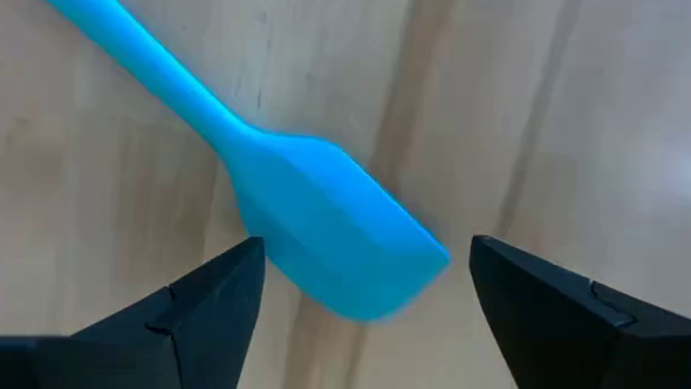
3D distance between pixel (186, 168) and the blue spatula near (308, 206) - 3.7 centimeters
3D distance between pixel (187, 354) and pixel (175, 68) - 7.4 centimeters
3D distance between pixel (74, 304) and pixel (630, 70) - 18.2 centimeters
